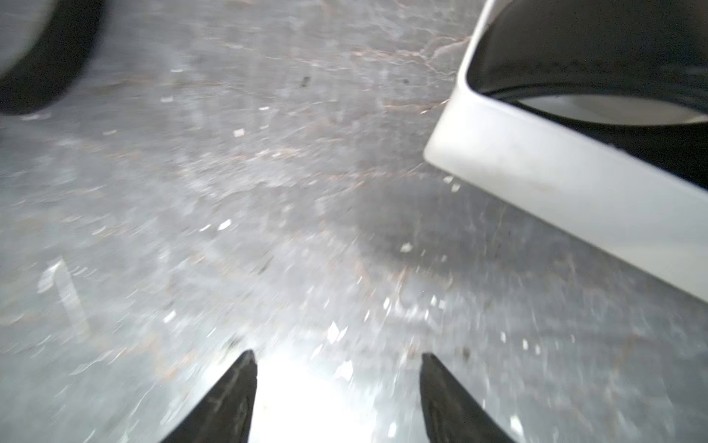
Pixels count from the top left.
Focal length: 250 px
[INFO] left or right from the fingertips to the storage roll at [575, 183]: right
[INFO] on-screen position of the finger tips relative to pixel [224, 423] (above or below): above
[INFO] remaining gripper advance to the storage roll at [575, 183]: 2 inches
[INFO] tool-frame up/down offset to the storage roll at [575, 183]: 2 inches up
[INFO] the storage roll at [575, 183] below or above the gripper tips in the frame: above
